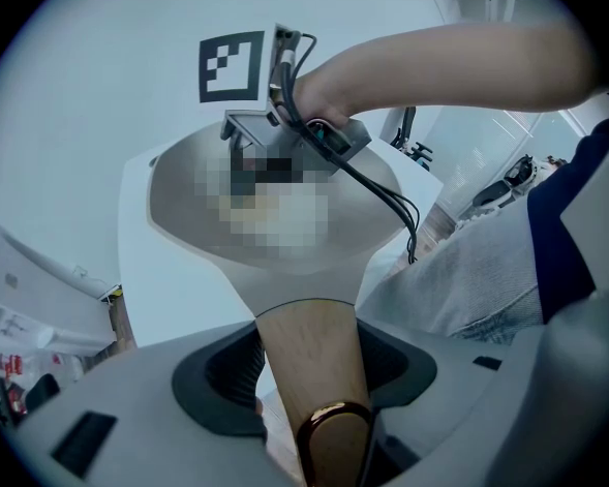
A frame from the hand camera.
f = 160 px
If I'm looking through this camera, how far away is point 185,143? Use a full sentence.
From the viewpoint of this photo, point 185,143 is 0.179 metres away.
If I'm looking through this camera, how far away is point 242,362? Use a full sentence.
From the viewpoint of this photo, point 242,362 is 0.061 metres away.
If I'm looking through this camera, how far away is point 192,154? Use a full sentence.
From the viewpoint of this photo, point 192,154 is 0.193 metres away.
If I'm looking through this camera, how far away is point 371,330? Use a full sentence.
From the viewpoint of this photo, point 371,330 is 0.067 metres away.
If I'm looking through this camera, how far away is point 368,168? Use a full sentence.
From the viewpoint of this photo, point 368,168 is 0.238 metres away.
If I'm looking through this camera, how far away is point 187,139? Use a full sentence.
From the viewpoint of this photo, point 187,139 is 0.180 metres away.
